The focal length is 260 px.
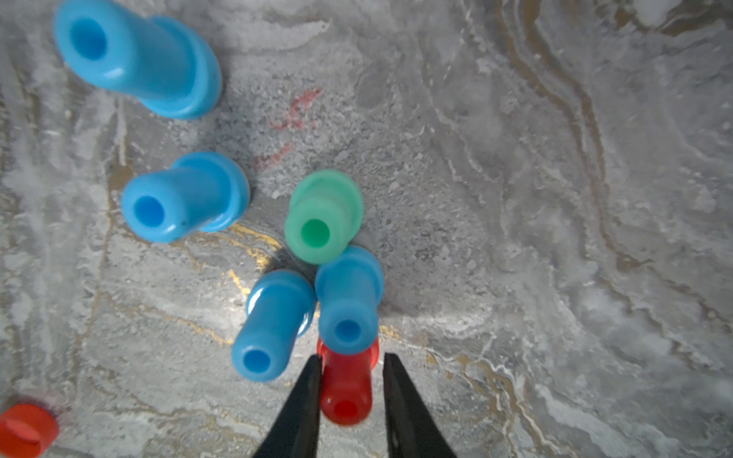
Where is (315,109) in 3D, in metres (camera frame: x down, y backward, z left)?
(-0.038, -0.092, 0.014)

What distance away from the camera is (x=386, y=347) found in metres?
0.12

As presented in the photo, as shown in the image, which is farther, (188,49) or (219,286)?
(219,286)

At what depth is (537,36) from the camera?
0.286 feet

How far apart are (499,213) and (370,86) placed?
6.7 cm

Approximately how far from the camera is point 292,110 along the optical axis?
0.09 meters

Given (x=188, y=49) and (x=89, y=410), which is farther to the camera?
(x=89, y=410)

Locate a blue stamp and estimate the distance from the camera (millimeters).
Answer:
(349, 302), 73 millimeters

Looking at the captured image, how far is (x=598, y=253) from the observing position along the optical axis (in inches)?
4.20

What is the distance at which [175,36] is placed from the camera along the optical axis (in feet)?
0.23

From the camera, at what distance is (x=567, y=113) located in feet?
0.31

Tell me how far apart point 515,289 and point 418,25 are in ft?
0.34

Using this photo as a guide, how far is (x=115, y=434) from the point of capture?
0.13 metres

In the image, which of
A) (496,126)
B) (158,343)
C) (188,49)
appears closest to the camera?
(188,49)

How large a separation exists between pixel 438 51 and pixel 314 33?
0.139 feet

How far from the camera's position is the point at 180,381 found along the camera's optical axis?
12.4 centimetres

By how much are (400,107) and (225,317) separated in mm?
110

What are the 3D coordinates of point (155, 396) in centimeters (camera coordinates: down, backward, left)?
(7.9, -12.6, 9.8)
